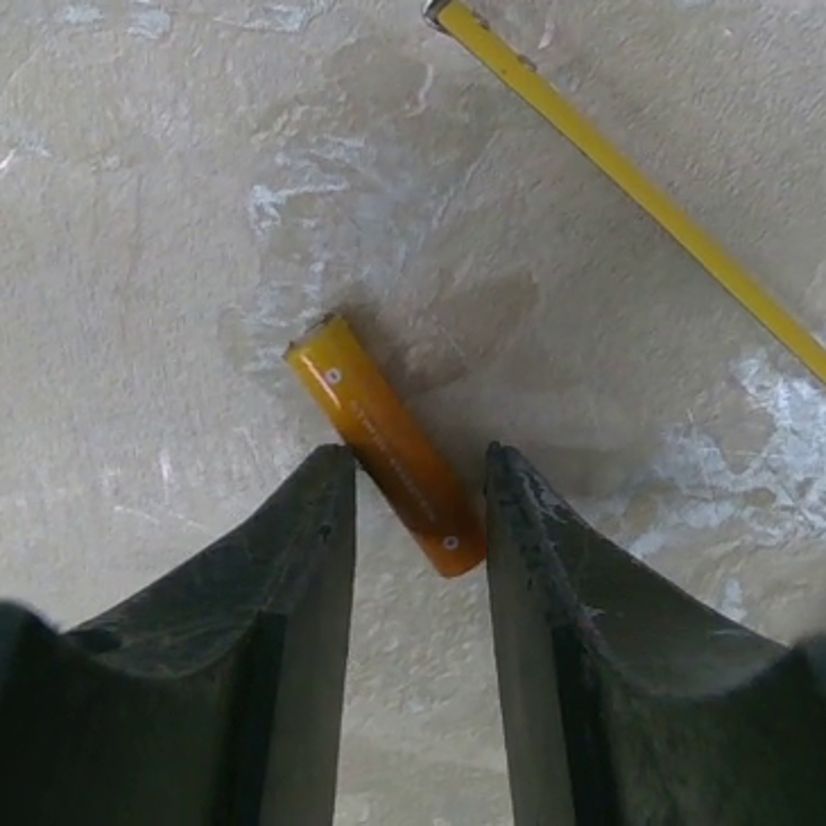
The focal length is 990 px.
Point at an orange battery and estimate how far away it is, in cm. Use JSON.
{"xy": [338, 372], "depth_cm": 14.5}
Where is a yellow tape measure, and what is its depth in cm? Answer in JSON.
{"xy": [451, 16], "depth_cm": 13.1}
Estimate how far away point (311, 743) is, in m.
0.08
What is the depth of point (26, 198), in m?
0.15
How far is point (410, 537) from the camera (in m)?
0.16
